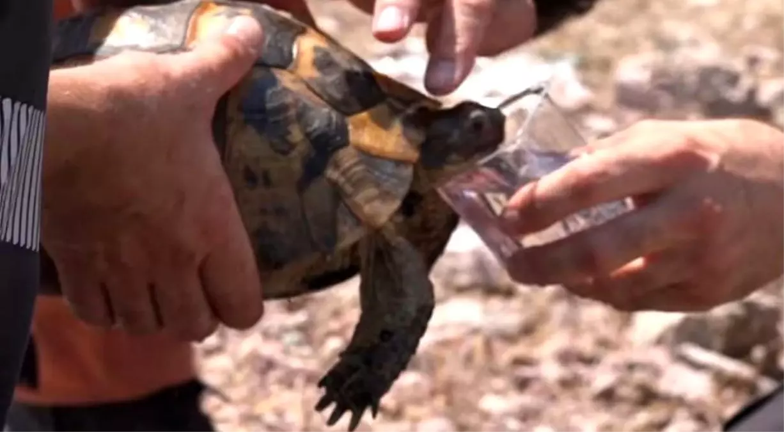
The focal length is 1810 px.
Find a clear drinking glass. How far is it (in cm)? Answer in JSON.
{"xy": [518, 168], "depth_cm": 74.1}
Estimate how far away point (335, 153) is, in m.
0.730
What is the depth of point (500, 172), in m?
0.742
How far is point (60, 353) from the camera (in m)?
0.932
